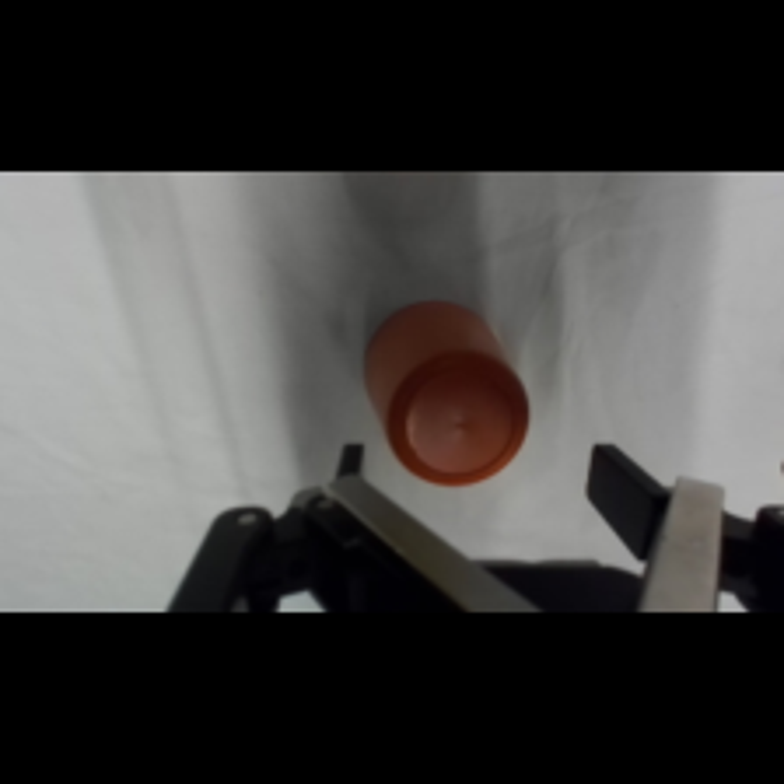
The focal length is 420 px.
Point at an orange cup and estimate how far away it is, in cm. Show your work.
Location: (446, 393)
Edges: (388, 422), (507, 363)
Size in the image = sqrt((507 - 388)**2 + (422 - 363)**2) = 133 px
True size ~ 4.9 cm
Depth = focal length * true size / size in the image = 420 * 4.9 / 133 = 15.5 cm
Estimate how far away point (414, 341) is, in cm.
18.2
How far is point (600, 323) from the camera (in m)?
0.234
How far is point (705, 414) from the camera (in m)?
0.253
